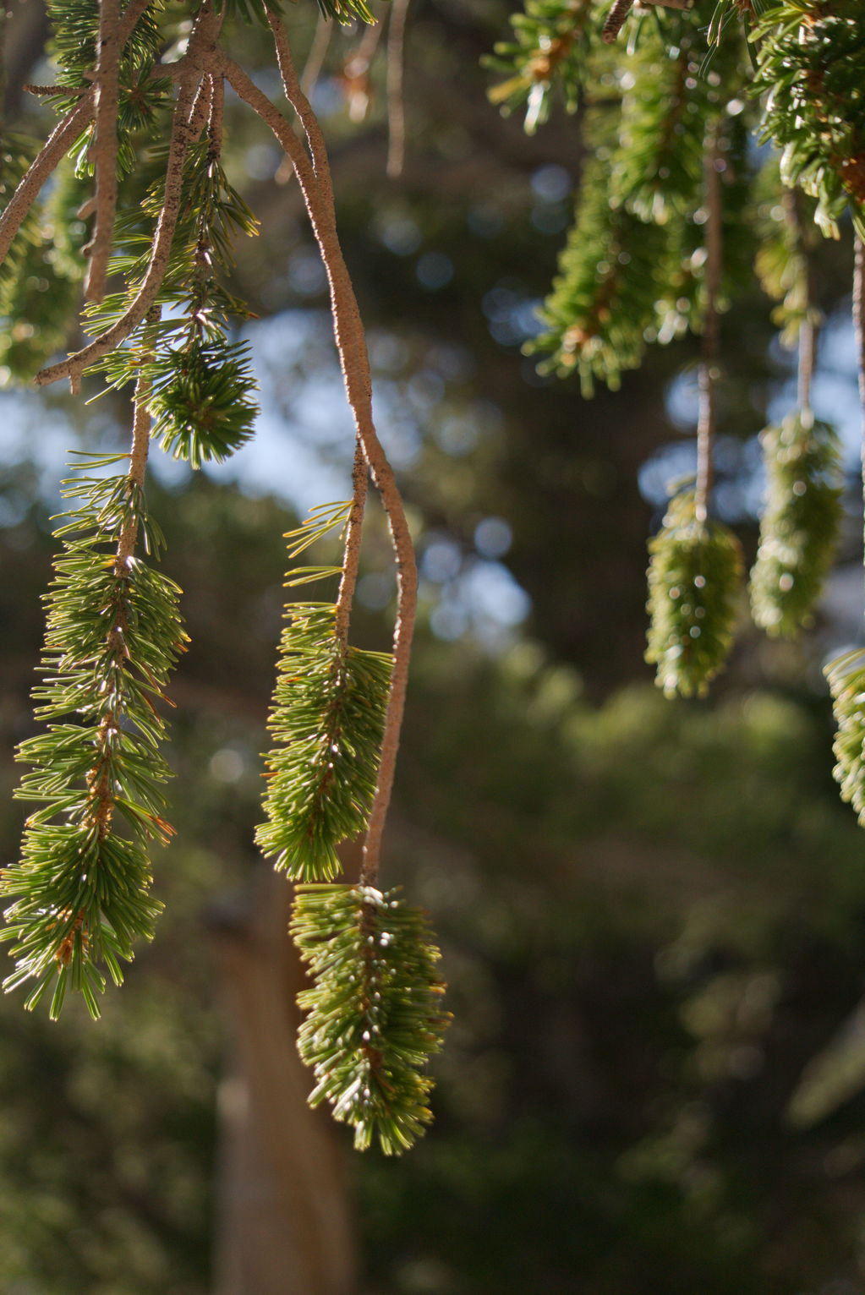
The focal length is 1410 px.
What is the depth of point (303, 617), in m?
0.510
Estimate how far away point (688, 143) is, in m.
0.636
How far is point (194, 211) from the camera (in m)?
0.471
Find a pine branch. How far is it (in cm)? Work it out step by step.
Location: (358, 396)
Endpoints: (275, 21), (372, 882)
Size in pixels = √((372 − 275)² + (882 − 21)²) = 866 px
True size ≈ 27.3 cm
Depth = focal length × true size / size in pixels = 1410 × 27.3 / 866 = 44.4 cm
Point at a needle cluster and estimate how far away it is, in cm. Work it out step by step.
Location: (369, 1010)
Endpoints: (351, 886), (390, 1153)
Size in pixels = √((390 − 351)² + (1153 − 886)²) = 270 px
True size ≈ 9.0 cm
Depth = focal length × true size / size in pixels = 1410 × 9.0 / 270 = 47.0 cm
